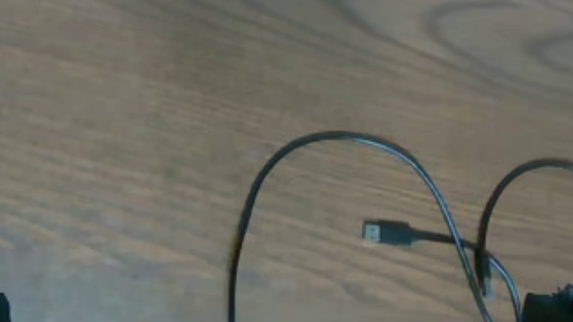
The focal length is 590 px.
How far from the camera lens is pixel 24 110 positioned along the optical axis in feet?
1.399

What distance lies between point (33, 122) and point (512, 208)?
0.394 metres

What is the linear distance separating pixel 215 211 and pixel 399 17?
0.777 ft

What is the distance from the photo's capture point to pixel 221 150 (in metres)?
0.459

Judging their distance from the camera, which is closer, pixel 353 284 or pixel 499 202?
pixel 353 284

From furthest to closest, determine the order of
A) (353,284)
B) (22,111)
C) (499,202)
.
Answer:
(499,202), (353,284), (22,111)

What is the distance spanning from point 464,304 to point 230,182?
0.213 meters

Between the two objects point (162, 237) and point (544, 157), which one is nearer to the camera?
point (162, 237)

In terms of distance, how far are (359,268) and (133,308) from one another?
172mm

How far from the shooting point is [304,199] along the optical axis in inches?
18.48

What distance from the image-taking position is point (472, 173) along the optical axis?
0.511 m

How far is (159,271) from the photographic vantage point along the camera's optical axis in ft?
1.418

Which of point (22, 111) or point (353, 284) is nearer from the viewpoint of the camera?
point (22, 111)

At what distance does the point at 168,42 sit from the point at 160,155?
0.299ft

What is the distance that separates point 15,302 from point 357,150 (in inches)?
10.92

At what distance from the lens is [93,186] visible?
43.0 cm

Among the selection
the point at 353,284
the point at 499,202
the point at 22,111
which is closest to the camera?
the point at 22,111

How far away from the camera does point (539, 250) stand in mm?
514

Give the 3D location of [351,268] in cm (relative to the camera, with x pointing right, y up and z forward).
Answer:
(5.0, -8.2, 47.0)

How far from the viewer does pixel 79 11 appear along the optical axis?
1.472 ft

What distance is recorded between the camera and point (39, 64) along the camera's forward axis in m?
0.434

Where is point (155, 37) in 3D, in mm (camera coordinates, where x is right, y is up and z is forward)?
(-104, 98, 461)

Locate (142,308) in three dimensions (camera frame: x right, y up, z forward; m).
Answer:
(-0.102, -0.104, 0.425)
